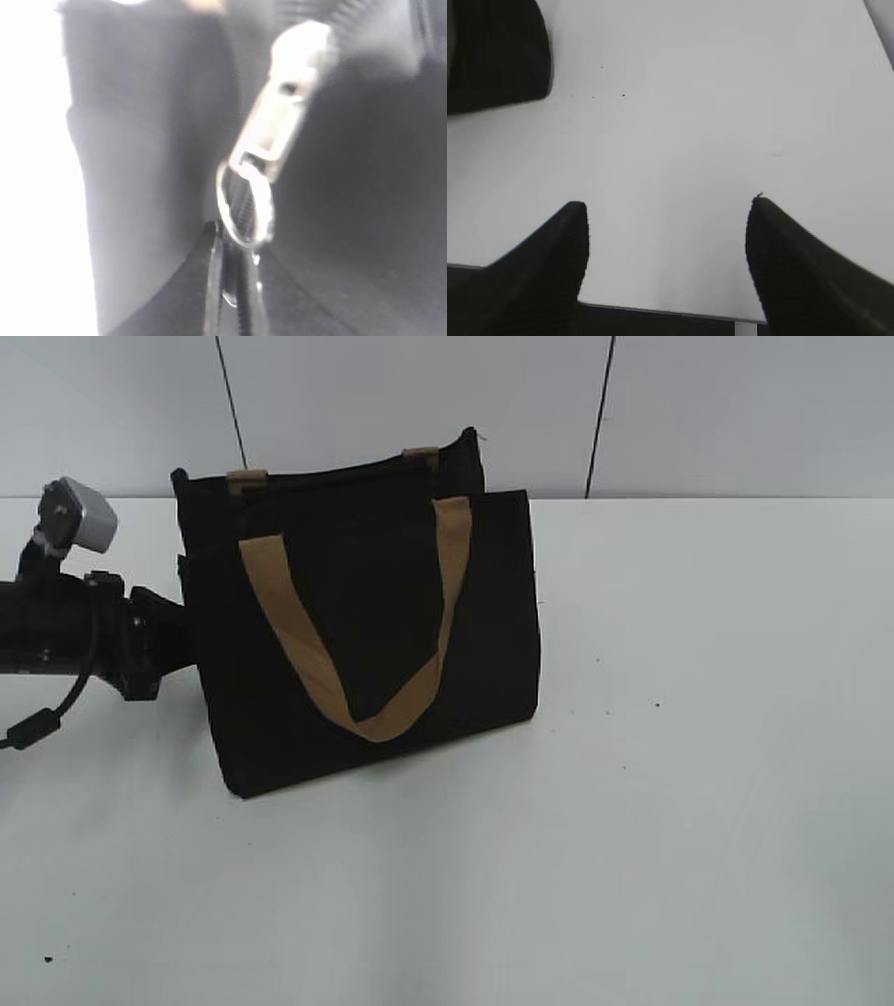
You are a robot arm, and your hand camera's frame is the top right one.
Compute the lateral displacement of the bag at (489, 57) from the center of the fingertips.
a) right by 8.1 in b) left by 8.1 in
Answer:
b
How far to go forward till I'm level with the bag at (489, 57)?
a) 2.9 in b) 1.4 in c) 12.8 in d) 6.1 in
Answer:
c
